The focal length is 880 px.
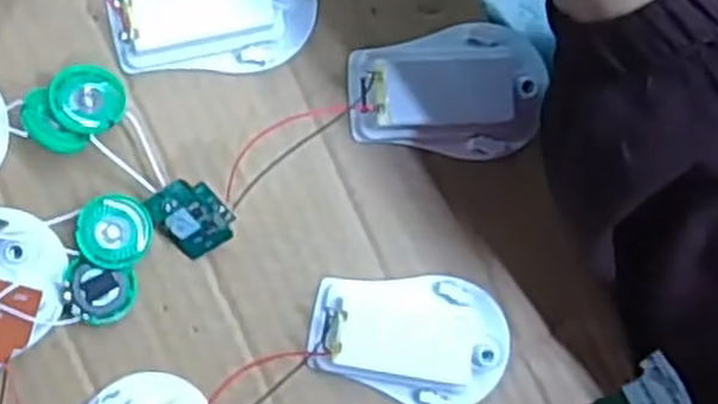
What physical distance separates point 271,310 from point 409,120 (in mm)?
94

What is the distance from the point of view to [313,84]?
0.353 metres

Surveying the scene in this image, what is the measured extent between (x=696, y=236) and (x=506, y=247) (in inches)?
3.44

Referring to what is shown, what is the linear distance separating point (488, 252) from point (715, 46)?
0.136 meters

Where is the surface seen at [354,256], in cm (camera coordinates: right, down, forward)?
(-0.2, 2.2, 36.0)

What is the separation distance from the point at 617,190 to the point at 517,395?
0.129 meters

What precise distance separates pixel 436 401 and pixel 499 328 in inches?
1.55

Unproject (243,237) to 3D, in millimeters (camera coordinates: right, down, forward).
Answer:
(-46, 14, 351)

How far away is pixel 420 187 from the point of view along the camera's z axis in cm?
36.3

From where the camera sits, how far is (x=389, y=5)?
1.172 ft

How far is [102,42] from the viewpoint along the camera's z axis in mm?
337

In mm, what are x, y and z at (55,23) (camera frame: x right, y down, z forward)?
(-119, -70, 333)

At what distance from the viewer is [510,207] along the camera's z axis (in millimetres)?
369

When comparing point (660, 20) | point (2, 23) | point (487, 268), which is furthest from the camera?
point (487, 268)

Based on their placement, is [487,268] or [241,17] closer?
[241,17]

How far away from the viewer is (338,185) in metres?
0.356

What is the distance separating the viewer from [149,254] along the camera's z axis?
1.126 ft

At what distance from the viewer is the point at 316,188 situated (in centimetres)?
35.5

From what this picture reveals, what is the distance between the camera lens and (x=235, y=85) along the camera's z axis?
1.139 feet

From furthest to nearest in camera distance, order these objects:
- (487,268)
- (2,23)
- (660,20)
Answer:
(487,268), (2,23), (660,20)

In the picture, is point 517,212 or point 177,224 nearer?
point 177,224

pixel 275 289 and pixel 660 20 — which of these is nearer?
pixel 660 20

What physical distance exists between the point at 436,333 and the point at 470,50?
0.114m
